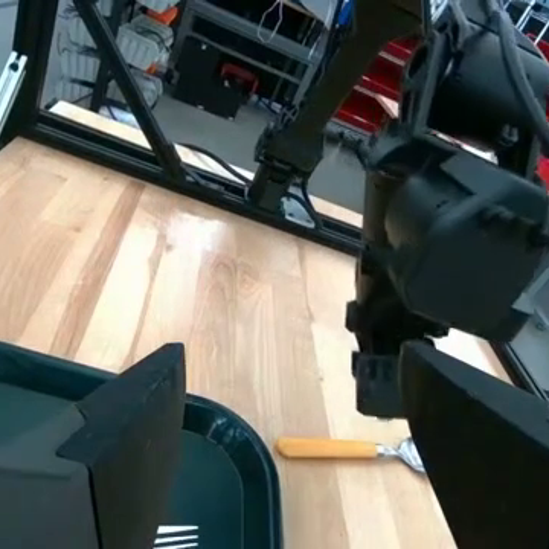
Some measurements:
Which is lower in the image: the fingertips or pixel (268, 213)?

The fingertips

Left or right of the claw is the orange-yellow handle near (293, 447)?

Right

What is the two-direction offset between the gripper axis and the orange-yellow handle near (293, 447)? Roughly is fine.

Right 3 cm, then down 22 cm

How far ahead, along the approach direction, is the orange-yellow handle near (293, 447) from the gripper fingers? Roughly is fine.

24 cm

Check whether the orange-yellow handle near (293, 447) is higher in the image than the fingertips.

No

